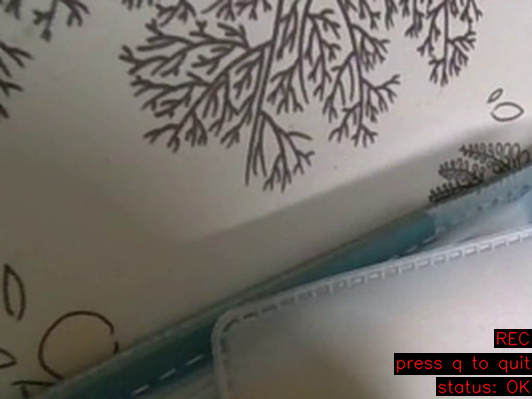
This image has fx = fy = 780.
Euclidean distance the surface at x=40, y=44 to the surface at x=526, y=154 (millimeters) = 67
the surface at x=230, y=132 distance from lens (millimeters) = 82
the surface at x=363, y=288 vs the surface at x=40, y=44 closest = surface at x=40, y=44
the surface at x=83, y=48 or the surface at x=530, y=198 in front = surface at x=83, y=48
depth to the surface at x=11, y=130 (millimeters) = 71
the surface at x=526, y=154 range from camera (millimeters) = 107
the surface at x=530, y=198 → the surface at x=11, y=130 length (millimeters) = 68
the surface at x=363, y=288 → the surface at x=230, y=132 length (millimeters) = 25
